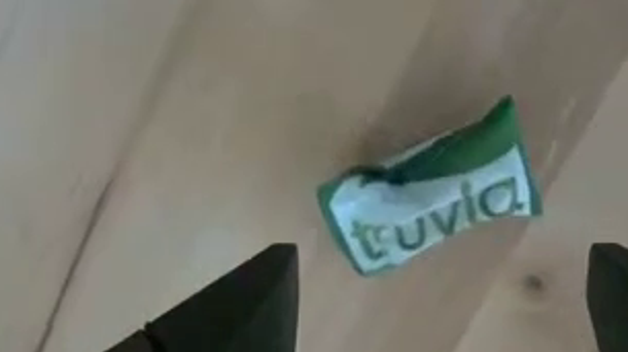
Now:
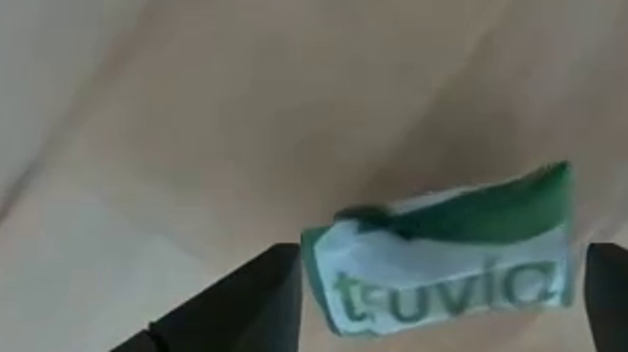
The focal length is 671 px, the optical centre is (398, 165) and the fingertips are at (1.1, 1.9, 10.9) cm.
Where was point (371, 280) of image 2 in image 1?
[379, 223]
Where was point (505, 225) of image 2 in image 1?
[472, 156]
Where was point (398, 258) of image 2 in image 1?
[396, 200]
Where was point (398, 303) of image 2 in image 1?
[403, 236]
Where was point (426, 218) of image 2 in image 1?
[410, 166]
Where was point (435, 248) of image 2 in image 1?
[422, 186]
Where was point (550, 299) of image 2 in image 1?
[521, 209]
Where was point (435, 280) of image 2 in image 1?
[428, 210]
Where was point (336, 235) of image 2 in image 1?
[345, 191]
